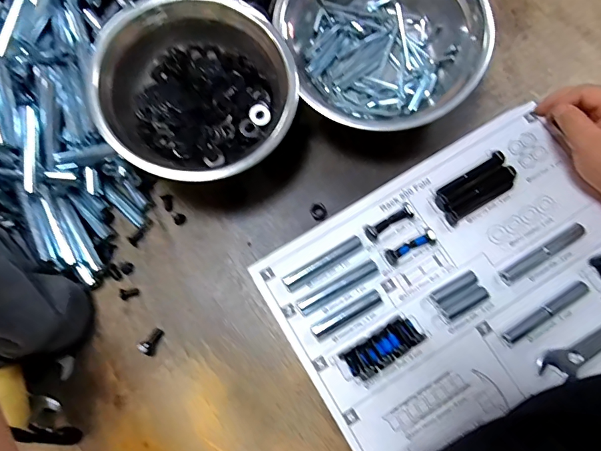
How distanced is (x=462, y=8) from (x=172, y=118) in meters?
0.323

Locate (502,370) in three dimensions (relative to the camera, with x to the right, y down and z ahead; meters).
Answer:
(0.195, 0.140, 0.381)

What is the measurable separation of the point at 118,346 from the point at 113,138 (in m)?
0.206

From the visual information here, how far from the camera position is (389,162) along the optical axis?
45.0cm

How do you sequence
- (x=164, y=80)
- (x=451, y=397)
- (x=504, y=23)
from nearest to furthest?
1. (x=451, y=397)
2. (x=164, y=80)
3. (x=504, y=23)

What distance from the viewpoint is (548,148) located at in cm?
44.0

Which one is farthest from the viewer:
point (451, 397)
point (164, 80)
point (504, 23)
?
point (504, 23)

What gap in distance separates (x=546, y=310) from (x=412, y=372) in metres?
0.142

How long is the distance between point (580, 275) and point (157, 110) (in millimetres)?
462

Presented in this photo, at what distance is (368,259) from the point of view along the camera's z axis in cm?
41.2

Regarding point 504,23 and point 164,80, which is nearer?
point 164,80

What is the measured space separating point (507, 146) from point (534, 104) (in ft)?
0.205

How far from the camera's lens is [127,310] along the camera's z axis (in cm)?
42.1

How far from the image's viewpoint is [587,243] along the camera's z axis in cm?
40.5

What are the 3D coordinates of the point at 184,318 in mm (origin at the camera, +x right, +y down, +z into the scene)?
(-118, 95, 416)

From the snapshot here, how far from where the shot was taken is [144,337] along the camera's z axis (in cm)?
40.9

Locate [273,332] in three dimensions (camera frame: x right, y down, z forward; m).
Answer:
(-0.027, 0.107, 0.401)

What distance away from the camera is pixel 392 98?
0.445m

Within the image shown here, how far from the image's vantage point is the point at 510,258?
40.7 cm

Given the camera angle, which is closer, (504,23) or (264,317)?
(264,317)

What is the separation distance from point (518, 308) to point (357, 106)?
0.271 m

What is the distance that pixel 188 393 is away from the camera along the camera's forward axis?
39.6 centimetres

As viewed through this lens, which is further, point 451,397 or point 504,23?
point 504,23
